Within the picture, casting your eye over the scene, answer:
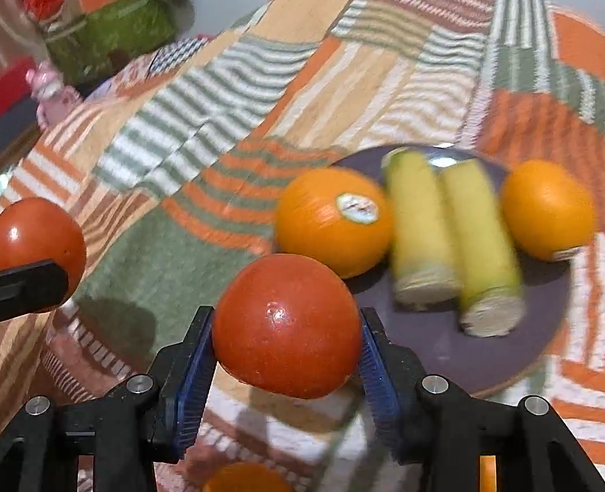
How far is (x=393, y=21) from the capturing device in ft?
1.256

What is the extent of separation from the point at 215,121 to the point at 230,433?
27.8cm

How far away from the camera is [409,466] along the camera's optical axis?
5.42 inches

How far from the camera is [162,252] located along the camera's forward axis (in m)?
0.240

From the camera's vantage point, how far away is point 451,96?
1.018ft

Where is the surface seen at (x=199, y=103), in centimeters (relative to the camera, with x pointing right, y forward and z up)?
(-11.0, 34.7, 15.3)

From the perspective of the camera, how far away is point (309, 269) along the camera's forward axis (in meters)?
0.102

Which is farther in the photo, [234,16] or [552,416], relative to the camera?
[234,16]

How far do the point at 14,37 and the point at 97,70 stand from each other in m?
0.501

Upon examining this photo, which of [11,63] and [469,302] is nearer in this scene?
[469,302]

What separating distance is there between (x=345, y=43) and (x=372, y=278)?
31.1 centimetres

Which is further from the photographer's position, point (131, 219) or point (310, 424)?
point (131, 219)

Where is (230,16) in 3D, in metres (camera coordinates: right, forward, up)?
(-0.306, 1.290, 1.001)

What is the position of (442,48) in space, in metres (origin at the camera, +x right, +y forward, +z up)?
(0.178, 0.367, 0.243)

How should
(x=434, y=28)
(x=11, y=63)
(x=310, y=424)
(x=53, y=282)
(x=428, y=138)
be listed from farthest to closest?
(x=11, y=63) → (x=434, y=28) → (x=428, y=138) → (x=310, y=424) → (x=53, y=282)

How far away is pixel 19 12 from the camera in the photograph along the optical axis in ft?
3.036

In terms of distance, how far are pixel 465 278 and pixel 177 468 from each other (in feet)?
0.581

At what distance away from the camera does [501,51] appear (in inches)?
13.79

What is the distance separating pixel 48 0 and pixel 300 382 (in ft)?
5.787

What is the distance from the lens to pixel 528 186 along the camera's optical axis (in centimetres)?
16.5

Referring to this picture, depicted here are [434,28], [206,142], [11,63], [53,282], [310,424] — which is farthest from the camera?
[11,63]

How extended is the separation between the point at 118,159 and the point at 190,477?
282 mm

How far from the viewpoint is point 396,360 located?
89mm
